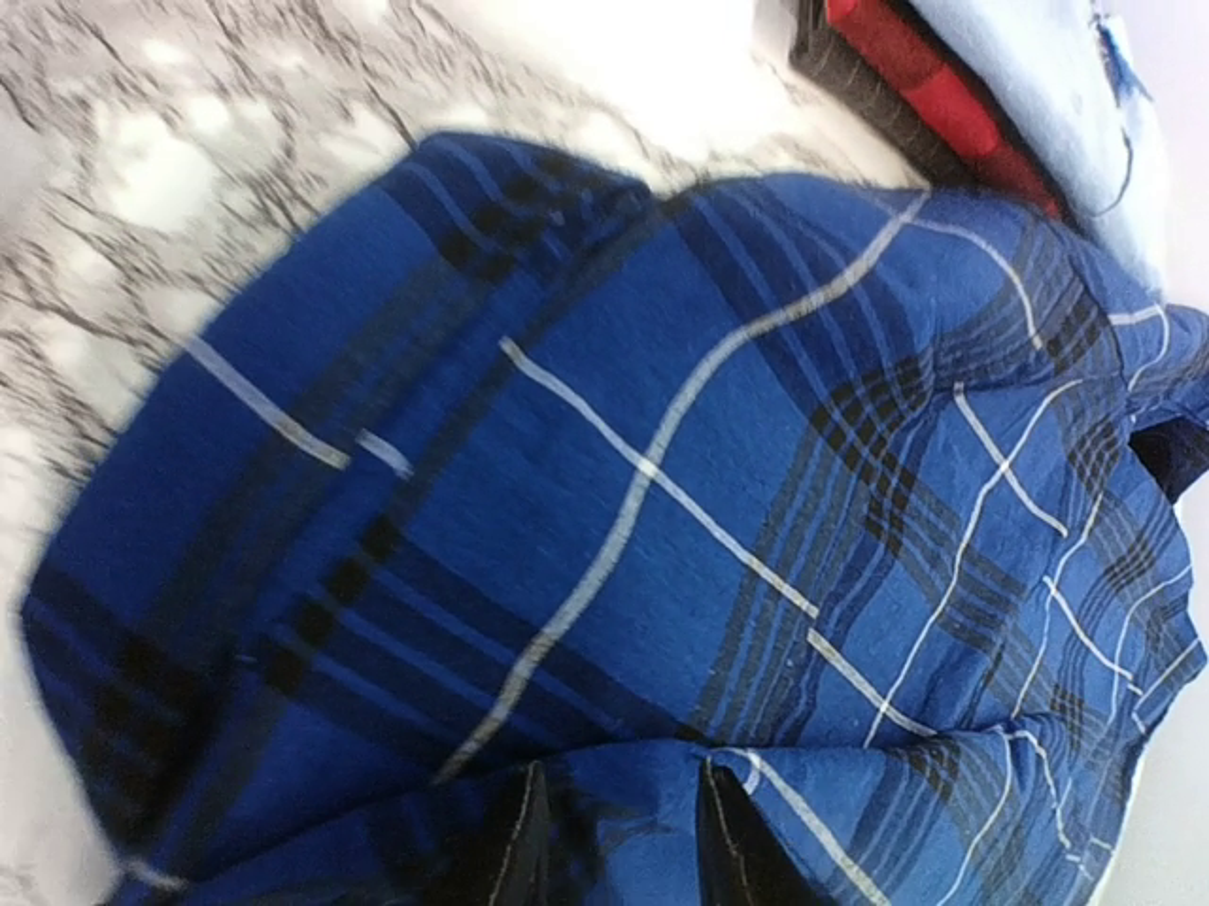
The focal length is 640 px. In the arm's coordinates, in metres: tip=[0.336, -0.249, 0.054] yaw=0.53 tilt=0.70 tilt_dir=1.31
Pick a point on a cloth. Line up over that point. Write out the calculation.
Cloth: pixel (586, 476)
Going straight down, the gripper lands at: (538, 733)
Error right in the picture ≈ 0.013 m
Error up in the picture ≈ 0.052 m
Picture right, in the arm's axes = (cos(yaw), sin(yaw)) = (cos(0.53), sin(0.53)) = (0.863, 0.506)
Picture up, in the arm's axes = (-sin(yaw), cos(yaw)) = (-0.506, 0.863)
Move = error right × picture right + error up × picture up = 0.013 × (0.863, 0.506) + 0.052 × (-0.506, 0.863) = (-0.015, 0.051) m
Target = tip + move = (0.336, -0.249) + (-0.015, 0.051) = (0.321, -0.198) m
Length of the move = √((-0.015)² + 0.051²) = 0.053 m
Lined up before moving (within 0.02 m)? 0.053 ≥ 0.02, so no
